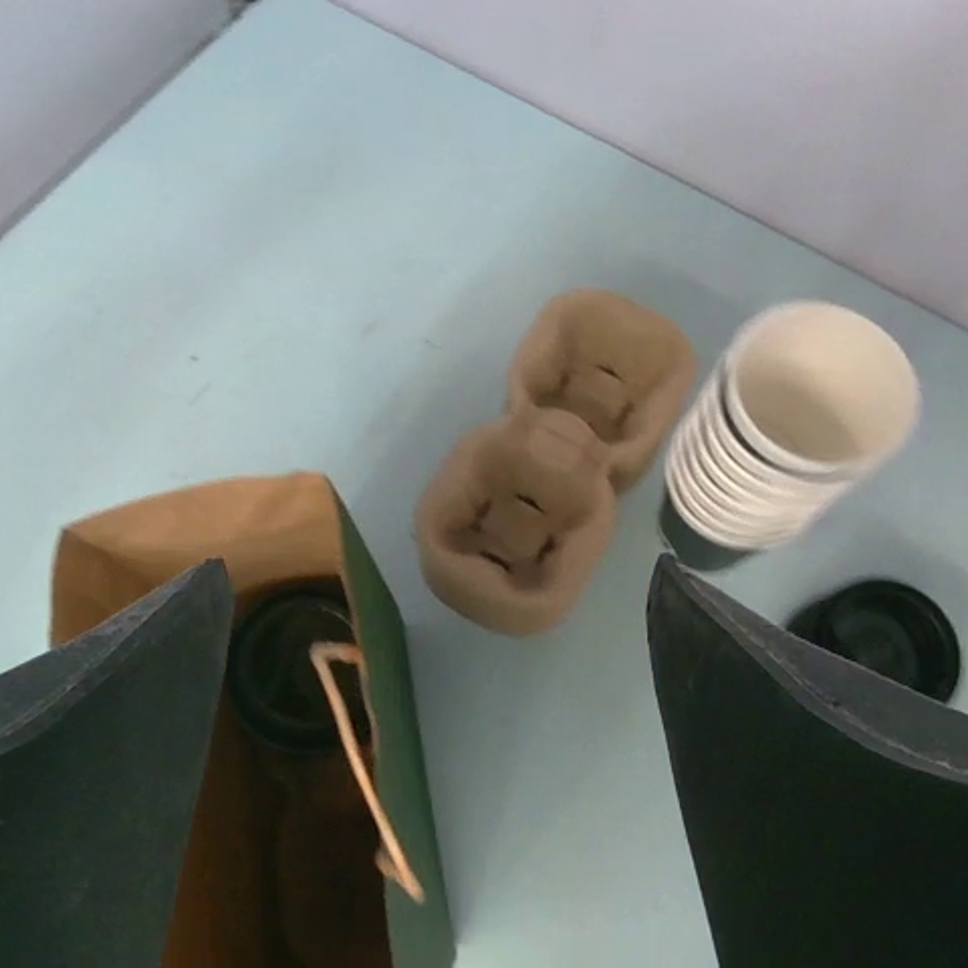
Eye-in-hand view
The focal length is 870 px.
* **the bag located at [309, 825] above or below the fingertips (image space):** Below
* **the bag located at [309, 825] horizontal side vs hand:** Left
